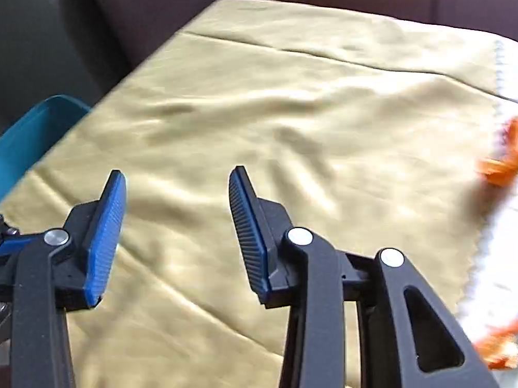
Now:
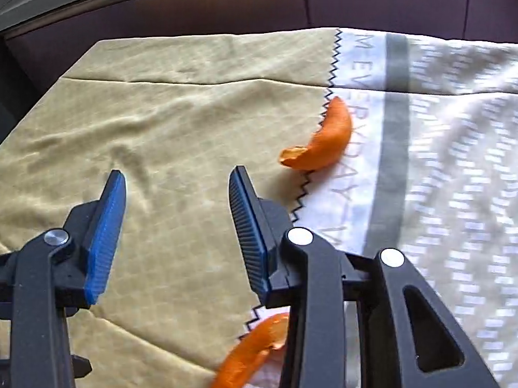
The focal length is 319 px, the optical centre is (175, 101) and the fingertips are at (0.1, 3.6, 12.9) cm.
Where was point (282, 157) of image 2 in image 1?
[484, 168]
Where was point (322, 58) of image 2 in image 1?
[489, 65]
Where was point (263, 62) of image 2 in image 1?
[435, 57]
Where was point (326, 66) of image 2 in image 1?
[491, 74]
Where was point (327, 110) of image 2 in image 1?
[510, 123]
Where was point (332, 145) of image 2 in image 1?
out of view
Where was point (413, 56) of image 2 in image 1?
out of view
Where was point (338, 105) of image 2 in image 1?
out of view
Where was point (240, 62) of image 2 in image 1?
[410, 51]
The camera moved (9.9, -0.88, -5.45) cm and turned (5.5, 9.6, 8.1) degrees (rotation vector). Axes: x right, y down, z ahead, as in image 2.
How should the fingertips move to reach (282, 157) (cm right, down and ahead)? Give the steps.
Same point in image 1: (484, 168)
Lens distortion: too large to triangulate
Depth ~ 20.5 cm
Right of the camera ~ 7.2 cm
Down from the camera ~ 3.8 cm
From the fingertips = (right, down, depth) - fingertips = (7.2, 3.8, 20.5) - (0.1, 3.6, 12.9) = (7.1, 0.2, 7.6) cm
Between the fingers? no
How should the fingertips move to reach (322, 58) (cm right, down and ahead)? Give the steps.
Same point in image 1: (489, 65)
Lens distortion: too large to triangulate
Depth ~ 27.3 cm
Right of the camera ~ 13.7 cm
Down from the camera ~ -4.0 cm
From the fingertips = (right, down, depth) - fingertips = (13.7, -4.0, 27.3) - (0.1, 3.6, 12.9) = (13.6, -7.6, 14.4) cm
Between the fingers? no
